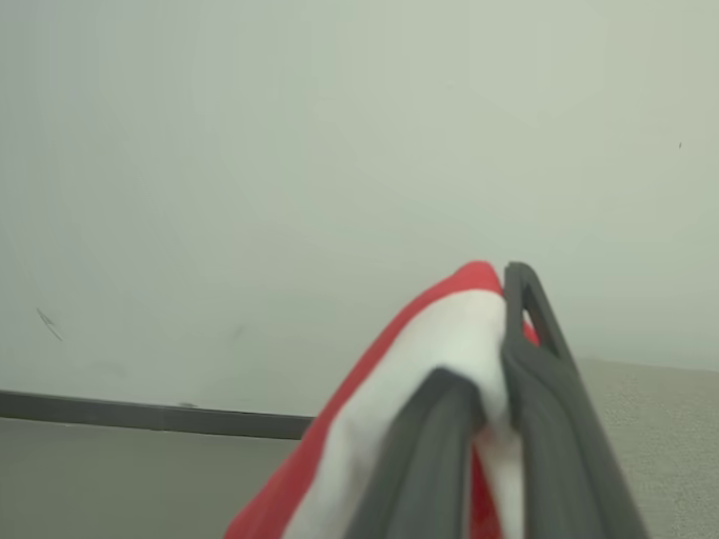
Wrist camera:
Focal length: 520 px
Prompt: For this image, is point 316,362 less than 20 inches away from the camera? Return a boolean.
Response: false

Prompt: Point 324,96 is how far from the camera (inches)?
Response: Roughly 26.9 inches from the viewpoint.

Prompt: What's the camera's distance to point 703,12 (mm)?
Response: About 573 millimeters.

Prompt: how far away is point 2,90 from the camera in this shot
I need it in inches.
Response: 28.1 inches from the camera.

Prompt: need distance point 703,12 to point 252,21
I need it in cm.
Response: ~56.0 centimeters

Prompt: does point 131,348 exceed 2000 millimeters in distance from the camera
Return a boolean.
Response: false

